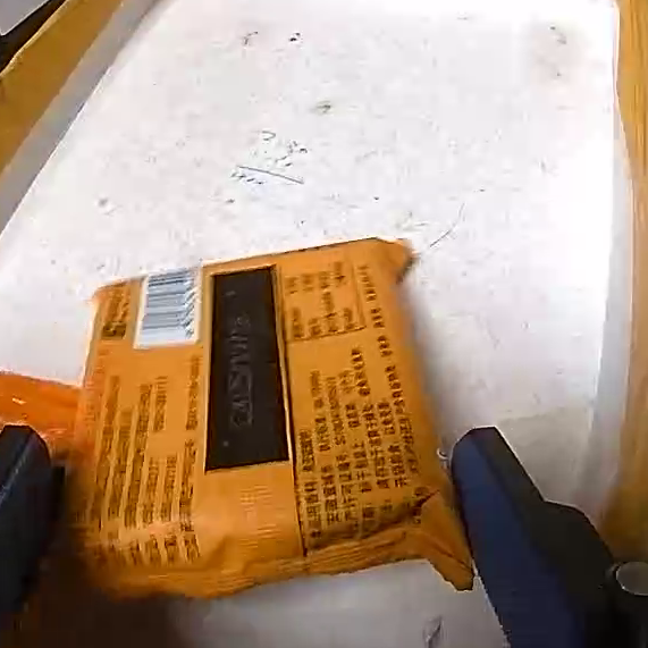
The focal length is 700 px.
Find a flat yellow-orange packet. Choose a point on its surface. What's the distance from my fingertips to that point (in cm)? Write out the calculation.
Where the fingertips would meet: pixel (252, 443), depth ≈ 12.9 cm
Flat yellow-orange packet: pixel (259, 400), depth ≈ 12.9 cm
Forward = object depth - fingertip depth = 12.9 - 12.9 = 0.0 cm
Right of the fingertips ≈ 0.1 cm
Down from the fingertips ≈ -0.9 cm
Straight-line distance = √(forward² + right² + down²) = √(0.0² + 0.1² + (-0.9)²) = 0.9 cm
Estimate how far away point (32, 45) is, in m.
0.219
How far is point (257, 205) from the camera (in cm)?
20.4
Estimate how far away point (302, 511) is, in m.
0.107
